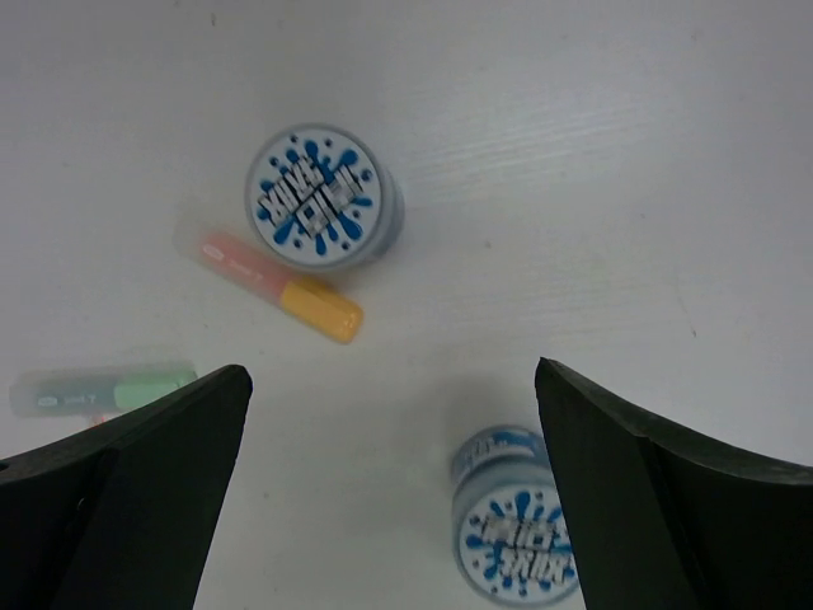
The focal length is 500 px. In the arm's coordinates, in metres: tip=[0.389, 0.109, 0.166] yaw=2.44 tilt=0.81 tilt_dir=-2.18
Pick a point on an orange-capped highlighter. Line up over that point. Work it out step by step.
Orange-capped highlighter: at (309, 299)
Where the gripper would land: (424, 325)
Gap right in the picture ~ -0.062 m
Gap up in the picture ~ 0.017 m
Picture right, in the arm's axes = (cos(yaw), sin(yaw)) = (cos(2.44), sin(2.44)) = (-0.764, 0.645)
Picture up, in the arm's axes = (-sin(yaw), cos(yaw)) = (-0.645, -0.764)
Move = gap right * picture right + gap up * picture up = -0.062 * (-0.764, 0.645) + 0.017 * (-0.645, -0.764) = (0.036, -0.053) m
Target = tip + move = (0.389, 0.109) + (0.036, -0.053) = (0.425, 0.056) m
Distance to move = sqrt(0.036**2 + (-0.053)**2) = 0.064 m
Already lined up (within 0.02 m)? 0.064 >= 0.02, so no
